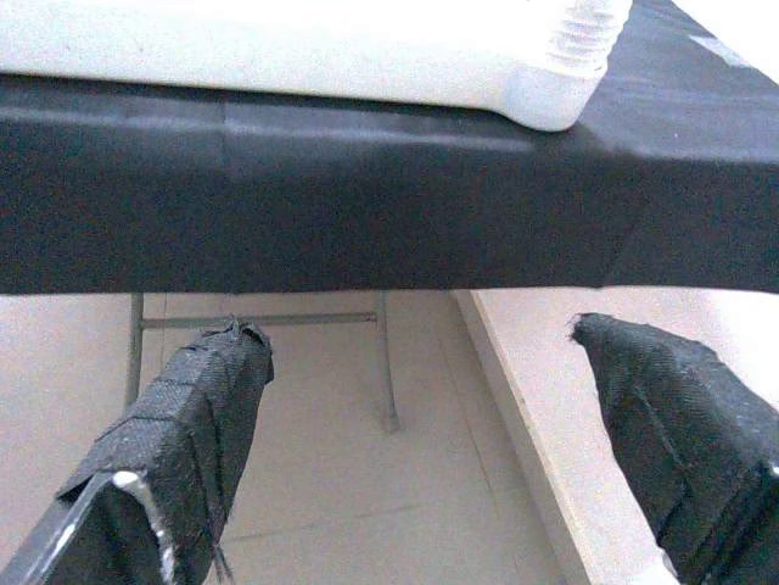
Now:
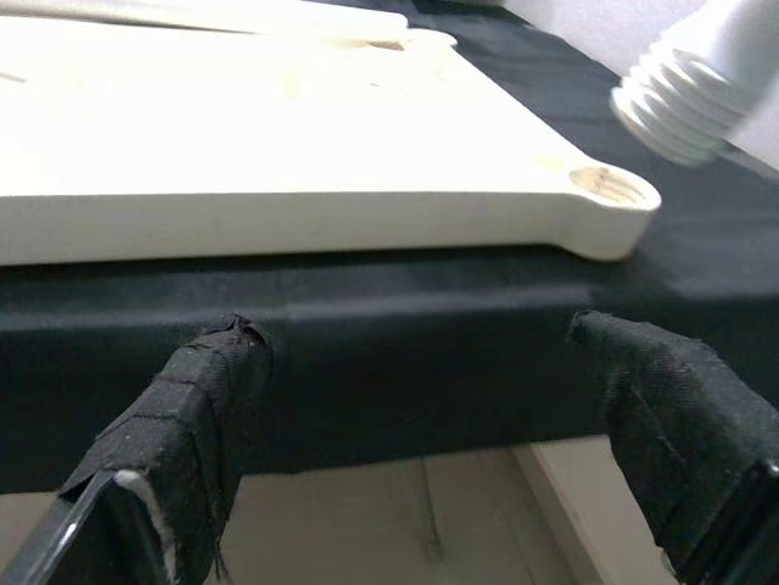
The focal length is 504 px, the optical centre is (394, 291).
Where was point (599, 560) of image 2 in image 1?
[538, 446]
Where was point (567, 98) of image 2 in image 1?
out of view
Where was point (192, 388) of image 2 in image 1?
on the gripper
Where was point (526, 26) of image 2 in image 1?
out of view
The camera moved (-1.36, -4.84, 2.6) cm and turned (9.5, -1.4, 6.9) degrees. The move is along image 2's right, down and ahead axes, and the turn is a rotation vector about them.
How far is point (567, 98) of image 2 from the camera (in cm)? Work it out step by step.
In image 1: out of view, so can't triangulate
Estimated depth ≈ 53.0 cm
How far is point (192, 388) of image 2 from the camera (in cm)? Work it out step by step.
In image 1: it moves with the camera, so can't triangulate
Estimated depth ≈ 7.3 cm
